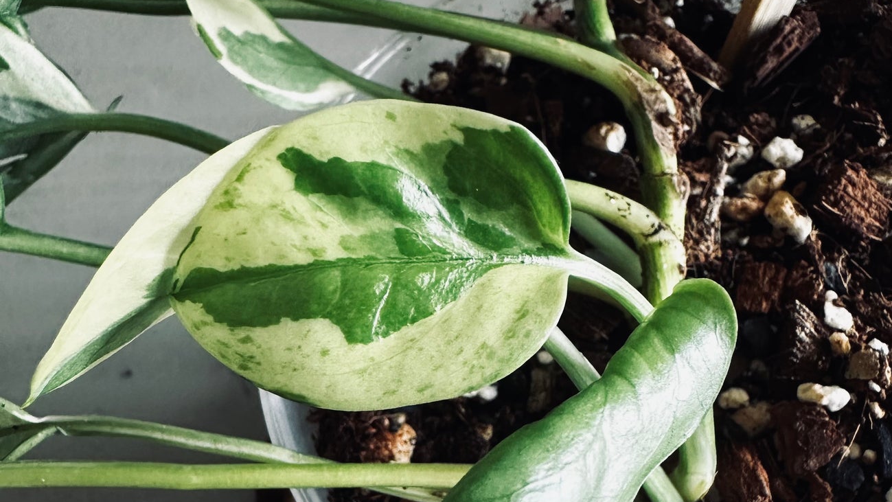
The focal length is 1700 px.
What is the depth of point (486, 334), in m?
0.229
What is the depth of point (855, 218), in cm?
27.6
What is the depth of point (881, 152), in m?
0.279
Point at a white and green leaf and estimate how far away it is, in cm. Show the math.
Position in the image: (378, 255)
Edge pixels: (172, 294), (565, 219)
Apparent size = sqrt((565 - 172)^2 + (294 - 219)^2) = 400 px
Physical size: about 5.3 cm
Depth = focal length * physical size / apparent size = 1700 * 5.3 / 400 = 22.5 cm
